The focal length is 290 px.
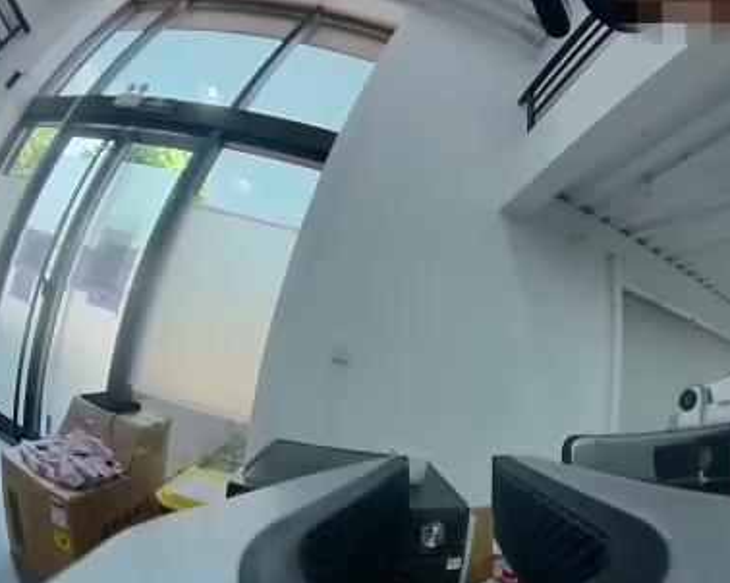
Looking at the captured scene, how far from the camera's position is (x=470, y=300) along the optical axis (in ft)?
5.252

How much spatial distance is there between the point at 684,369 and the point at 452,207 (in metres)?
2.966

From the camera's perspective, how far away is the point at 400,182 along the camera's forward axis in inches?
68.77

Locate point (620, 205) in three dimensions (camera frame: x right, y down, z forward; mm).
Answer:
(1786, -682, 1544)

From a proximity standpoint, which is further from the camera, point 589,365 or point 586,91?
point 589,365

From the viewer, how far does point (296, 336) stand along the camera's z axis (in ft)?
4.815

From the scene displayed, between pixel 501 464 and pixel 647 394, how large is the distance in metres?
2.907

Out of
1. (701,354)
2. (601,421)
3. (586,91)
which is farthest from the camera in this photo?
(701,354)

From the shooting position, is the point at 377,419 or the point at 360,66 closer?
the point at 377,419

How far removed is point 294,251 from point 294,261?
5.4 cm

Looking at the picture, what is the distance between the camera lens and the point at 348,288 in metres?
1.553

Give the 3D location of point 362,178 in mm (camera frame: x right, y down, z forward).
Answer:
(-34, -676, 1729)

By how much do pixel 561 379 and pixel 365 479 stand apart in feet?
6.489

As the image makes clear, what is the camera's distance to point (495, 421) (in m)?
1.426

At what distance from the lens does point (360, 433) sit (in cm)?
136.6

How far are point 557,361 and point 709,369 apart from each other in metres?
2.781

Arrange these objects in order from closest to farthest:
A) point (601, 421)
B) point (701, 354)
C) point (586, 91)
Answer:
point (586, 91) < point (601, 421) < point (701, 354)

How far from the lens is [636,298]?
1855mm

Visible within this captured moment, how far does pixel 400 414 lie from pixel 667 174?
2.149 metres

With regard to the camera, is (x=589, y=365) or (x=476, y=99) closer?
(x=589, y=365)

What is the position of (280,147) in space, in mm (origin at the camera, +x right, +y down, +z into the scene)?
(-628, -1019, 2040)

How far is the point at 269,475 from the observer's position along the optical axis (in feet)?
2.211

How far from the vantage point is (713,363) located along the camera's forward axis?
1840 mm
